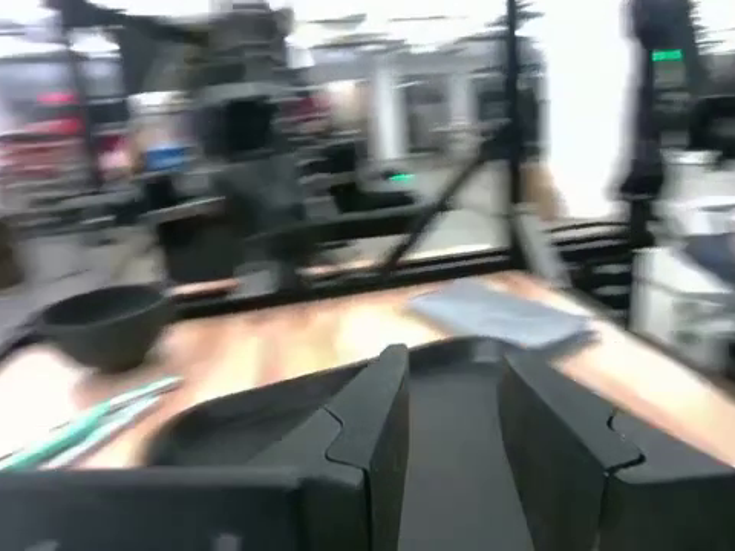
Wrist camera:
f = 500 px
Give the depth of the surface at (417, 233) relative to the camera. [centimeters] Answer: It's roughly 78.6 centimeters from the lens.
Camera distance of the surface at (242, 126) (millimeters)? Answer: The depth is 398 millimeters.
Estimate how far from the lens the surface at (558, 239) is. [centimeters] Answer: Approximately 83.5 centimeters.
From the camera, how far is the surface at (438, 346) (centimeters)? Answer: Looks like 52.0 centimeters.
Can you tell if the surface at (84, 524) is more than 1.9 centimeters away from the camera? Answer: Yes.
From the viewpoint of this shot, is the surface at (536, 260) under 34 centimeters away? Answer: No.
